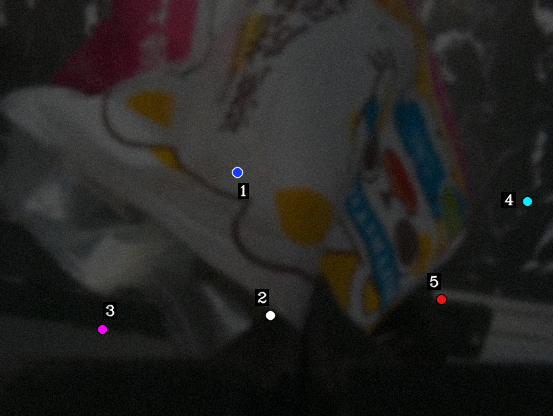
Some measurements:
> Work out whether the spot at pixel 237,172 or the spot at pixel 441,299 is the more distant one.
the spot at pixel 441,299
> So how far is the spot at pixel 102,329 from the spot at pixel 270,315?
0.507 meters
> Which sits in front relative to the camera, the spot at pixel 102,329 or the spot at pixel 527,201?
the spot at pixel 527,201
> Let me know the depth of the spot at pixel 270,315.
0.102 meters
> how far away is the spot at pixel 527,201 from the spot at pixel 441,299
0.135 meters
